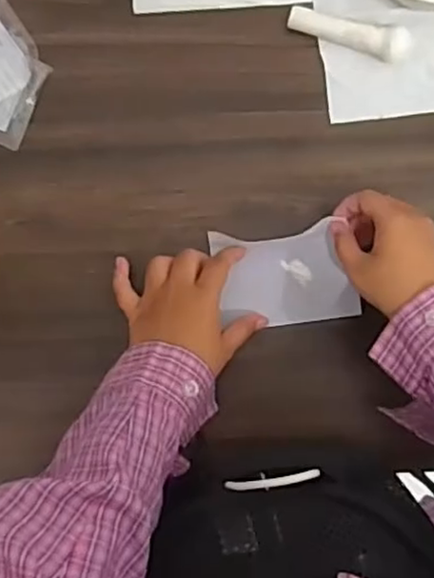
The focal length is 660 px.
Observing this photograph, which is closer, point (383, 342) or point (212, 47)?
point (383, 342)

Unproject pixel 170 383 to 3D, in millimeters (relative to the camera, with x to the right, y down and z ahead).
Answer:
(-29, 59, 417)

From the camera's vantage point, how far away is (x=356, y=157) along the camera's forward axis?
0.502 meters

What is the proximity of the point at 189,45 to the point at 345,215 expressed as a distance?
0.591ft

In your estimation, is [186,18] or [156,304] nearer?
[156,304]

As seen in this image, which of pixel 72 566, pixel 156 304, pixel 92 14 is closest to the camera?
pixel 72 566

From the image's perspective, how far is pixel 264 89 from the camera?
50.7 centimetres

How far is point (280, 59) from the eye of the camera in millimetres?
505

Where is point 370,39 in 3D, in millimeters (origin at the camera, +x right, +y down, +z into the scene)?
(117, -190, 485)

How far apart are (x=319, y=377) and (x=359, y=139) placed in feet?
0.650

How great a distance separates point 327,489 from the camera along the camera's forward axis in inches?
15.03

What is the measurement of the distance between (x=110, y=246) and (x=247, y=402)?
0.167 meters

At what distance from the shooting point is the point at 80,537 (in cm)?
34.8

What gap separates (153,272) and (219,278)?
4.8 cm

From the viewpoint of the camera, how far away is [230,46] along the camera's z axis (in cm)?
50.4

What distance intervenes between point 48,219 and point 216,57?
18.1 centimetres

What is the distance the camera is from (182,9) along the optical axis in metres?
0.514

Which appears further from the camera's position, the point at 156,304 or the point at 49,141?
the point at 49,141

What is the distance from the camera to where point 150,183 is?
0.510 meters

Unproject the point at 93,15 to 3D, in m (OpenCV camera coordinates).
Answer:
(-0.095, -0.213, 0.509)

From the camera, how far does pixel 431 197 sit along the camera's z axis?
497 mm

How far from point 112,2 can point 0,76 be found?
4.08 inches

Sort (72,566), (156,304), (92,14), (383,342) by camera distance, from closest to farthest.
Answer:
1. (72,566)
2. (383,342)
3. (156,304)
4. (92,14)
